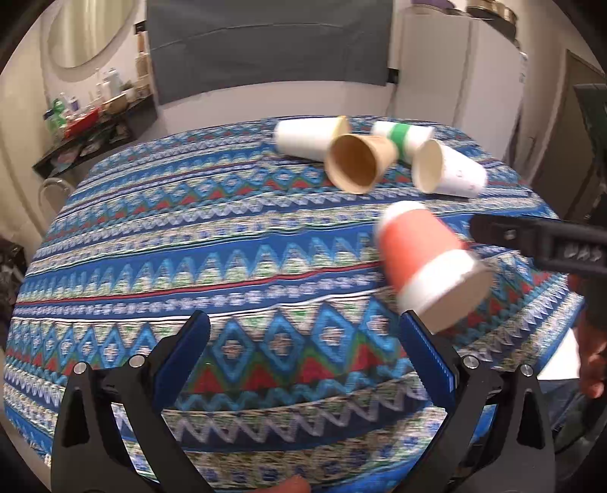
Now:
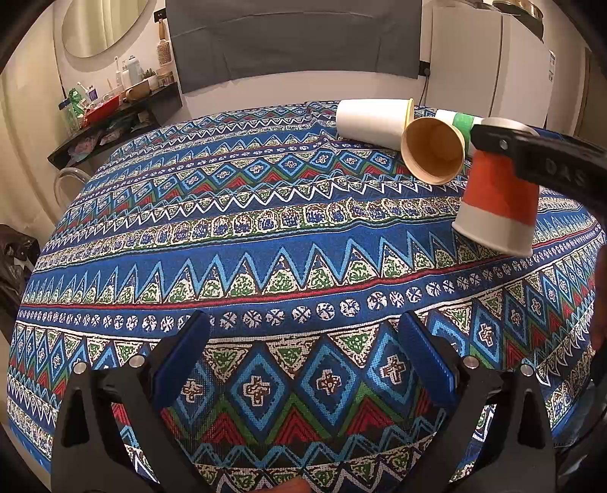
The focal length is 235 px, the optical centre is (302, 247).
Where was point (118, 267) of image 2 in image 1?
[98, 268]
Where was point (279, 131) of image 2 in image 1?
[230, 151]
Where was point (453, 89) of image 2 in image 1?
[420, 95]
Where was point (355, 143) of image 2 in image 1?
[293, 159]
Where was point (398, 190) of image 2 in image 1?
[318, 201]
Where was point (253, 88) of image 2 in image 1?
[224, 99]
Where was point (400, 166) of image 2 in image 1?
[329, 179]
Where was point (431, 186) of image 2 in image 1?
[353, 195]
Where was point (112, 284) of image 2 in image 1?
[93, 282]
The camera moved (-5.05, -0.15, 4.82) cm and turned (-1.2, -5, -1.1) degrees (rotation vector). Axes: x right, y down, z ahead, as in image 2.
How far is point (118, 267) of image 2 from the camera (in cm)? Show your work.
Match in image 1: (98, 268)
Lens distortion: too large to triangulate
Estimated depth ~ 15.5 cm
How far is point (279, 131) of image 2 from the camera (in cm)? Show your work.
Match in image 1: (230, 151)
Lens distortion: too large to triangulate
Estimated depth ~ 30.7 cm
